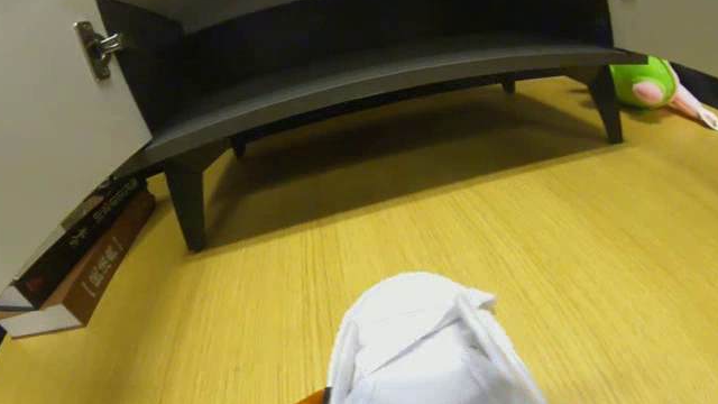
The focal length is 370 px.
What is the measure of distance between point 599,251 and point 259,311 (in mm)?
236

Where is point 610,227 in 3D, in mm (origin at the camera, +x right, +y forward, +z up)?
(181, 212, -15)

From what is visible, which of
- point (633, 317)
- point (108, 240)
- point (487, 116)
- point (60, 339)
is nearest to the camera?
point (633, 317)

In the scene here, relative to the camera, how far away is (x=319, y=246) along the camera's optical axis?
0.919 ft

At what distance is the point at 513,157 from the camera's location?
331 millimetres

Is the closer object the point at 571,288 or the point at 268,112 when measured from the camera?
the point at 571,288

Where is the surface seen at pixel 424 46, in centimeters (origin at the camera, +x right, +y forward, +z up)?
(7.2, 36.4, 20.0)

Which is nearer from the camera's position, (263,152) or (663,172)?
(663,172)

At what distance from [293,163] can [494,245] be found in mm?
296

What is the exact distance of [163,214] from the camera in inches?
16.85

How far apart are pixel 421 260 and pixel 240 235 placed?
18.1cm

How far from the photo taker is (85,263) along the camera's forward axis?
0.962ft

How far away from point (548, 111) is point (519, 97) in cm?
8.7

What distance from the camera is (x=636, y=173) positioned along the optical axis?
0.840 ft

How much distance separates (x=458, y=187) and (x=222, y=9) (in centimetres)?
42.5

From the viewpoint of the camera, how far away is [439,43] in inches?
14.70

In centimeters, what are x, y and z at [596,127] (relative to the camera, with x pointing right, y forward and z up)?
(28.1, 35.3, 10.9)

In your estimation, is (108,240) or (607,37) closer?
(607,37)

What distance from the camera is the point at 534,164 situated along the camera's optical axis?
1.017 feet

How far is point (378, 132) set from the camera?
46.9cm

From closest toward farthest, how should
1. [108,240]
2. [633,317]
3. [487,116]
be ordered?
[633,317], [108,240], [487,116]

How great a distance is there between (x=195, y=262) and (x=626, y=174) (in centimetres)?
40.9

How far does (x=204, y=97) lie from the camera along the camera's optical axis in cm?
41.2
